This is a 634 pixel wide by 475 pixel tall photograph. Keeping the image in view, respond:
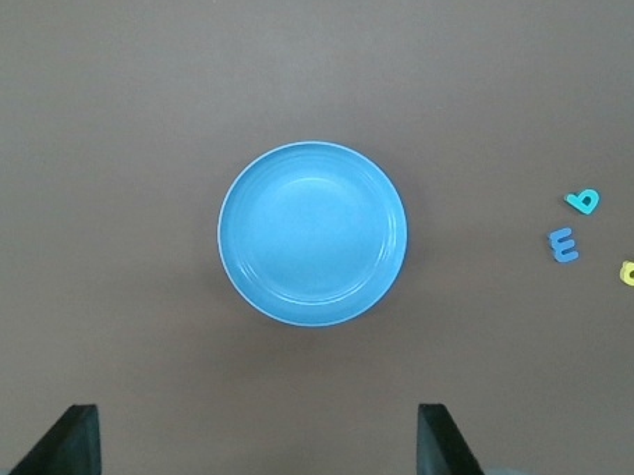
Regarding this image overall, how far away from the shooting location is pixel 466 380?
2.058ft

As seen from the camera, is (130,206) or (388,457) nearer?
(130,206)

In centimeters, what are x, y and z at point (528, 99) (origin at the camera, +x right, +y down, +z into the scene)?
(22.3, -14.6, 57.2)

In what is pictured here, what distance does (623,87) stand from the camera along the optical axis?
0.572 m

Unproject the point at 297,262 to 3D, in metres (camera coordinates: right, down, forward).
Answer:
(-0.022, 0.027, 0.592)

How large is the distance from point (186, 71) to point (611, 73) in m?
0.448

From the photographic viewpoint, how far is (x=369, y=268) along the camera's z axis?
0.592m

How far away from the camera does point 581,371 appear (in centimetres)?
62.8

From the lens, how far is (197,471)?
641mm

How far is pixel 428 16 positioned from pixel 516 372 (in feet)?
1.327

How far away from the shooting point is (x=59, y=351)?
61.2 centimetres

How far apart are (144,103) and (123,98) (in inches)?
0.92

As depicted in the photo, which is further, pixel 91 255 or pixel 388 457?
pixel 388 457

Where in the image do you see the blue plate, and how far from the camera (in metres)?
(312, 234), 0.587 metres

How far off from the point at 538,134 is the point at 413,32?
17.2 cm

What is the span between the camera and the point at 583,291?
0.611 meters

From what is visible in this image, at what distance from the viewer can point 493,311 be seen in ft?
2.012

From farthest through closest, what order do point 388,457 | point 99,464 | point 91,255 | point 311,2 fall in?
point 388,457 > point 91,255 > point 311,2 > point 99,464
